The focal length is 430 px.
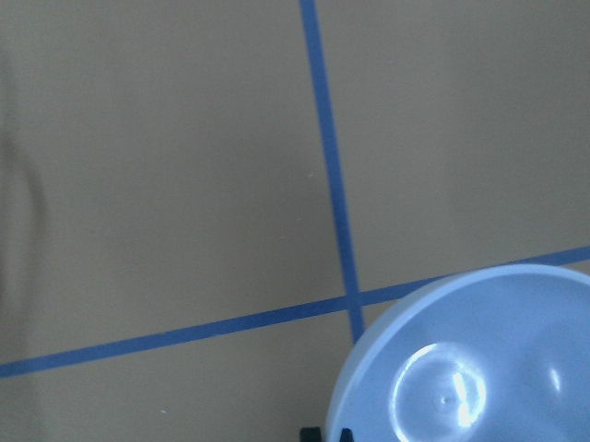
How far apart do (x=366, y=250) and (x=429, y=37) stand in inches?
5.71

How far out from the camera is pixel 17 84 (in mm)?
266

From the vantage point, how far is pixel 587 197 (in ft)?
0.963

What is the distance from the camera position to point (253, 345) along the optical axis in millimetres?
290

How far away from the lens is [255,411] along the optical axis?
11.60 inches

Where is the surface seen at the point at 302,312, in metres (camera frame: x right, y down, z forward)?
(0.005, 0.061, 0.290)

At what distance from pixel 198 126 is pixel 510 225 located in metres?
0.219

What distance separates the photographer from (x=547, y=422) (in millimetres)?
190

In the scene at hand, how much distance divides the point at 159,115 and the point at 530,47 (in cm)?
24.6

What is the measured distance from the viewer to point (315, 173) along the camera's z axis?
0.282 m

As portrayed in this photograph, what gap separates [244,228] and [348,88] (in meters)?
0.113

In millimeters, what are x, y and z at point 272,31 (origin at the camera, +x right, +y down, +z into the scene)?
(-14, -121, 271)

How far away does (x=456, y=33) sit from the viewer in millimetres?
278

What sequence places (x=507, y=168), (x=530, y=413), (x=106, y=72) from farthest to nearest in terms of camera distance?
(x=507, y=168) → (x=106, y=72) → (x=530, y=413)

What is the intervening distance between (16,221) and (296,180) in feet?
0.598

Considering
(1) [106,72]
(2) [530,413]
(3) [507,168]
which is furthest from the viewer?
(3) [507,168]

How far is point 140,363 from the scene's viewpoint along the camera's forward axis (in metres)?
0.288

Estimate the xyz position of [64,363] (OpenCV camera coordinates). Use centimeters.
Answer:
(-15.4, 9.4, 28.5)

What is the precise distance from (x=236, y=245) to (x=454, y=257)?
149 millimetres

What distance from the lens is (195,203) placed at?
27.9 cm

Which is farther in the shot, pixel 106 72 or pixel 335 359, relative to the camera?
pixel 335 359

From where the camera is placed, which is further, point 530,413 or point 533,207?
point 533,207

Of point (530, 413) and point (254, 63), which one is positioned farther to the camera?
point (254, 63)
